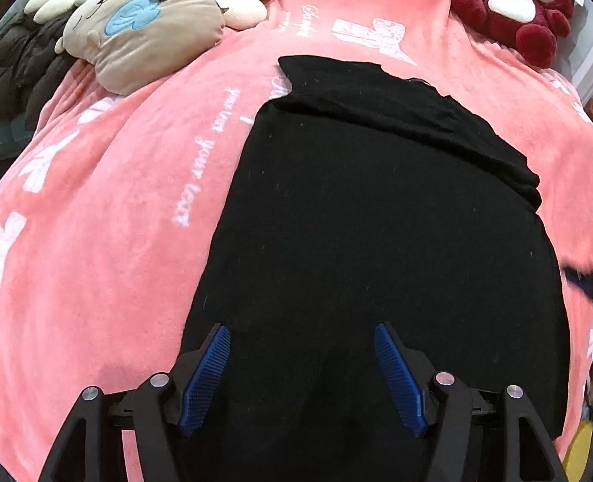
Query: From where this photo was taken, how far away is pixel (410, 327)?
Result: About 0.146 meters.
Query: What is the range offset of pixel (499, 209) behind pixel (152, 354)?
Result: About 0.089 meters.
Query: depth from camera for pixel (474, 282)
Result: About 0.169 meters.
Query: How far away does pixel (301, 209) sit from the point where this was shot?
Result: About 0.173 meters.
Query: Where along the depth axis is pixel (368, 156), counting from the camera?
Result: About 0.211 meters.
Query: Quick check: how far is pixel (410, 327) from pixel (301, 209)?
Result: About 0.105 meters.
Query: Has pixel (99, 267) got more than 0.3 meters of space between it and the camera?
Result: No.
